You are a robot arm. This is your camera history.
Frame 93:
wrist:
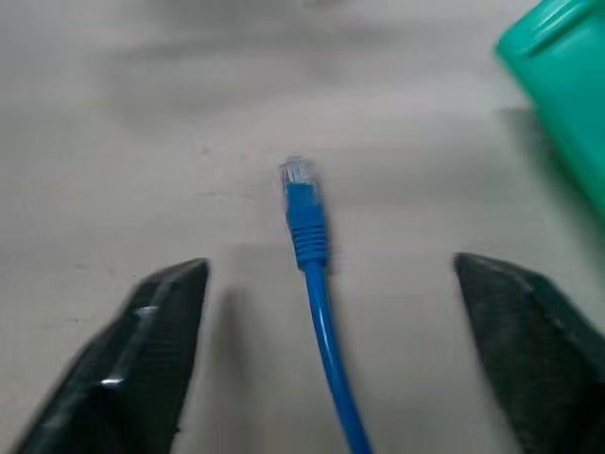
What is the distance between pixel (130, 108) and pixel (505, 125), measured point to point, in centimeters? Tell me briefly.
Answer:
approx 14.8 centimetres
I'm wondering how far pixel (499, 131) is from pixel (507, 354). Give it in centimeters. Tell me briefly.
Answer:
Roughly 9.9 centimetres in a straight line.
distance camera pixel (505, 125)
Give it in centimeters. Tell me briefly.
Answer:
The camera is 14.5 centimetres from pixel (505, 125).
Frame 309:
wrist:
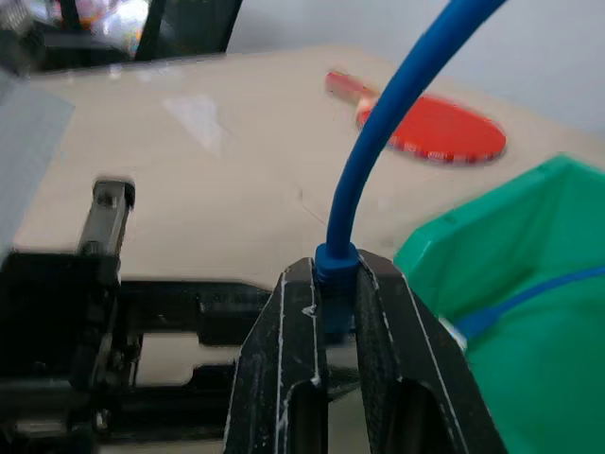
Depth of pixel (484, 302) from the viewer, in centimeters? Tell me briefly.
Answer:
Depth: 20.9 centimetres.
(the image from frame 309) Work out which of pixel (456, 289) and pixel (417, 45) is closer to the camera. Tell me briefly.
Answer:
Should be pixel (417, 45).
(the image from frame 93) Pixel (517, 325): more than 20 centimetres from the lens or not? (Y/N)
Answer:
N.
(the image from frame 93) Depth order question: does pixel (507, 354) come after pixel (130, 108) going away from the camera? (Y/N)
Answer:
N.
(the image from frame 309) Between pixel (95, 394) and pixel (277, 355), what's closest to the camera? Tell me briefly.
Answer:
That's pixel (277, 355).
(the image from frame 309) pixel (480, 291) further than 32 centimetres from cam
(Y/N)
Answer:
N.
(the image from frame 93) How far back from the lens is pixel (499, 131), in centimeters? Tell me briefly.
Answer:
Close to 14.3 centimetres.
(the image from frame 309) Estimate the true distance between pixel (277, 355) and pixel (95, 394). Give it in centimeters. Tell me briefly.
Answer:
Estimated: 5.8 centimetres.
